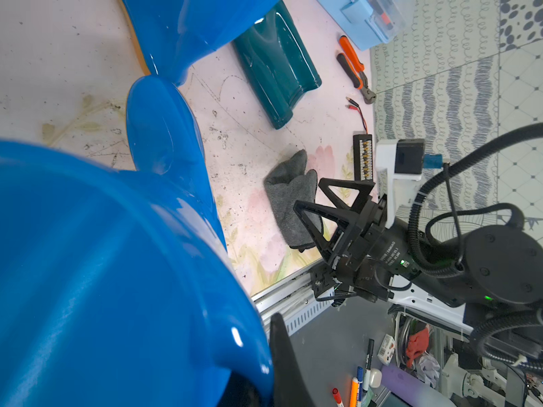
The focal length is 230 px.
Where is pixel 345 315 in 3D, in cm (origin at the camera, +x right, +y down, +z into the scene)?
(20.8, 29.5, 65.6)

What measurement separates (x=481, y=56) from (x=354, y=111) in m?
0.29

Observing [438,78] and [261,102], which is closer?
[261,102]

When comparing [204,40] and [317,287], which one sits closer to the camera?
[204,40]

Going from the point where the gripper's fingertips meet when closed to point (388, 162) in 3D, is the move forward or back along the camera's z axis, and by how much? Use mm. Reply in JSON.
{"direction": "forward", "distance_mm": 152}

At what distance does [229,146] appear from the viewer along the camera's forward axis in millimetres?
414

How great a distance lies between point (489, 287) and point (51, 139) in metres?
0.48

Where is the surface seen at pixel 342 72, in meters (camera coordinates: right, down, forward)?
(0.185, -0.318, 0.591)

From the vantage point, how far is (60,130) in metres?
0.28

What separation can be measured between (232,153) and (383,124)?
568 mm

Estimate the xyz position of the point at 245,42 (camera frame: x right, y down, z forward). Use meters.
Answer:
(-0.045, -0.258, 0.385)

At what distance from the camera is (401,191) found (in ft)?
0.84

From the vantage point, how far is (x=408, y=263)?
10.34 inches

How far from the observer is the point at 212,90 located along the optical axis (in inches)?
15.21

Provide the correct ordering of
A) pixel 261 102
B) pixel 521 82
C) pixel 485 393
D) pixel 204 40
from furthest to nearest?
1. pixel 485 393
2. pixel 521 82
3. pixel 261 102
4. pixel 204 40

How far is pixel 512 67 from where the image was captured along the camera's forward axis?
1.663 ft

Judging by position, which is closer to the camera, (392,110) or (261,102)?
(261,102)

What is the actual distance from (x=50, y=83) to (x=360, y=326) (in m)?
0.84

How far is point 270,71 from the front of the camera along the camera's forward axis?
1.381 feet

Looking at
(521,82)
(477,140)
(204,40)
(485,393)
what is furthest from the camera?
(485,393)

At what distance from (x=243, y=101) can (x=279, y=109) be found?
7.0 centimetres

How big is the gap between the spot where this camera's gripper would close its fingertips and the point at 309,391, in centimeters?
63.0

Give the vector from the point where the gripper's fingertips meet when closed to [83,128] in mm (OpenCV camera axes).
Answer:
(-242, -141, 192)

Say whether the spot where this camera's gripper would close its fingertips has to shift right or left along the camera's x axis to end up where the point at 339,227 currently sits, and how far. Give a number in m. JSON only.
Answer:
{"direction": "right", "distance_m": 0.081}

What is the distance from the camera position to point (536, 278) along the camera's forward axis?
7.60 inches

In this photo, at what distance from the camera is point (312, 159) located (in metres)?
0.55

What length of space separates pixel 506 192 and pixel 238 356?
2.477ft
